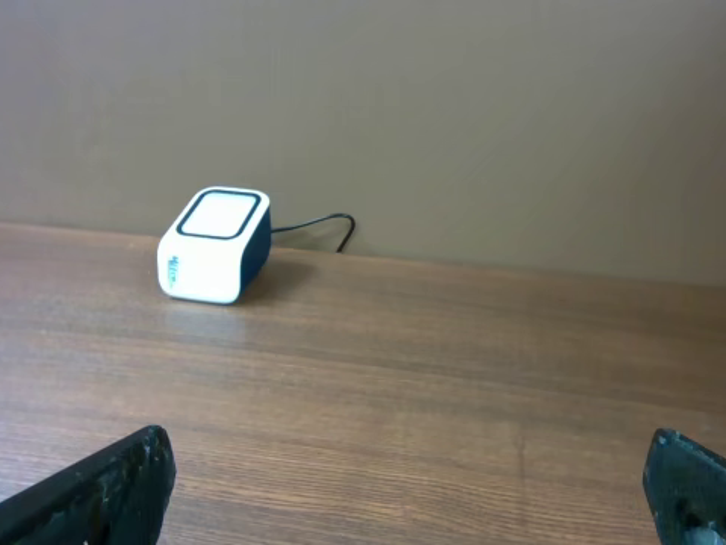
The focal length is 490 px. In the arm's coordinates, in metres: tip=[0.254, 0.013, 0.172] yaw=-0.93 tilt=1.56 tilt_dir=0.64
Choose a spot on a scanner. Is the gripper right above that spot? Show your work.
Scanner: pixel (214, 244)
Spot straight below the gripper: below the image
Error right in the image ~ -0.192 m
Error up in the image ~ 0.384 m
Image right, in the arm's axes = (cos(yaw), sin(yaw)) = (cos(-0.93), sin(-0.93)) = (0.598, -0.802)
Image up, in the arm's axes = (-sin(yaw), cos(yaw)) = (0.802, 0.598)
Move = error right * image right + error up * image up = -0.192 * (0.598, -0.802) + 0.384 * (0.802, 0.598) = (0.193, 0.384) m
Goal = tip + move = (0.254, 0.013) + (0.193, 0.384) = (0.447, 0.397) m
Distance to move = sqrt(0.193**2 + 0.384**2) = 0.430 m
Lined up (within 0.02 m)? 0.430 >= 0.02, so no
